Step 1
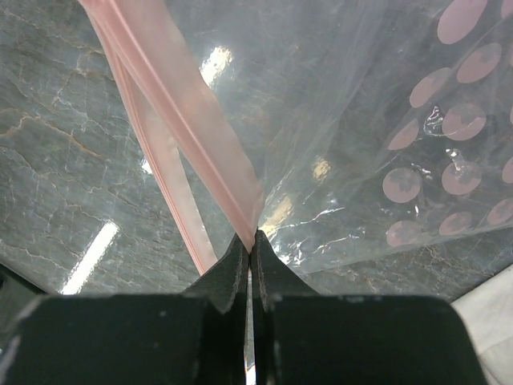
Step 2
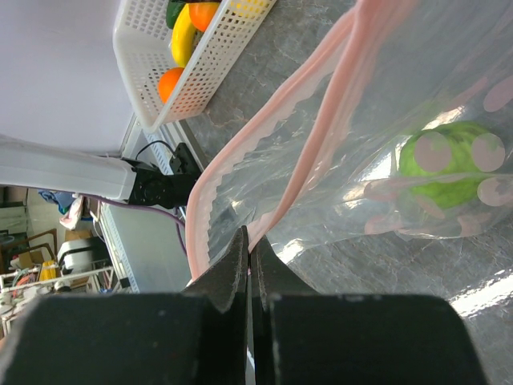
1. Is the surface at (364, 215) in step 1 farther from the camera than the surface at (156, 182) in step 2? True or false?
False
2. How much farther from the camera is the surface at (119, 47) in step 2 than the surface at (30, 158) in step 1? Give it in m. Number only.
0.293
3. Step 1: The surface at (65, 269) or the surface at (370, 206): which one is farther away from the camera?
surface at (65, 269)
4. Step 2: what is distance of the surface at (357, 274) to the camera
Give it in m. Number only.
0.394
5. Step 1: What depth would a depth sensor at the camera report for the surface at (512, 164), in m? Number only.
0.257
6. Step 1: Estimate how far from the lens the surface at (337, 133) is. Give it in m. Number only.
0.266
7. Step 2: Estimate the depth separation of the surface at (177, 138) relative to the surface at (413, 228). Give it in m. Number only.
0.330
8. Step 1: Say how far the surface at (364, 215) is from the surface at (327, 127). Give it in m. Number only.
0.088
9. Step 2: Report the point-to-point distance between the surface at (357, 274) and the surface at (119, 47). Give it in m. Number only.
0.589
